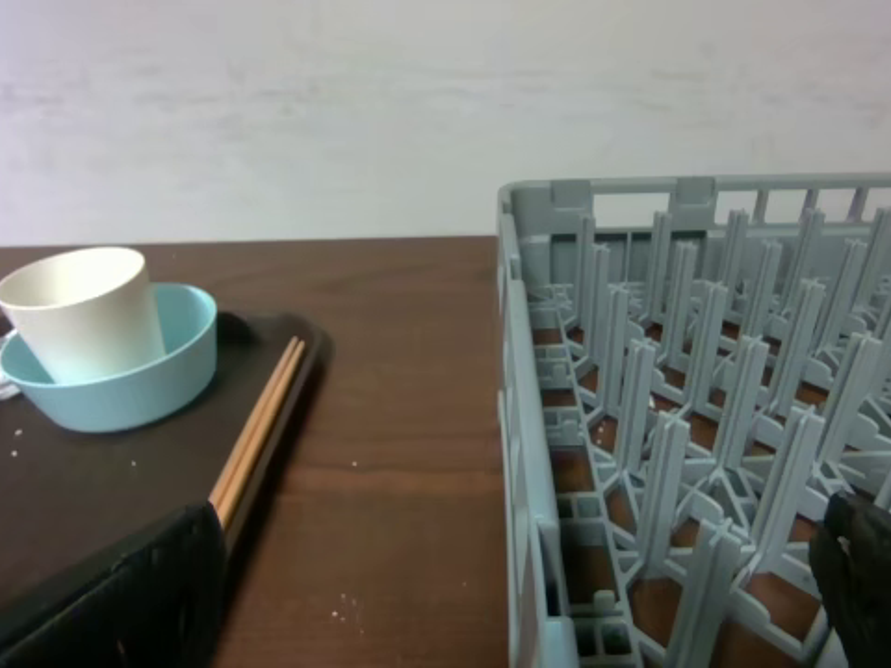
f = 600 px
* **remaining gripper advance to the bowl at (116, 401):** 222 mm
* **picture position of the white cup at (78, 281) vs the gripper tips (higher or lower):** Higher
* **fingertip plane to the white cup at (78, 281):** 267 mm
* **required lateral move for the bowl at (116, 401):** Left
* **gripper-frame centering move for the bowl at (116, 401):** 227 mm left, 108 mm down
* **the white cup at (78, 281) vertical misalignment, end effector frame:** 51 mm down
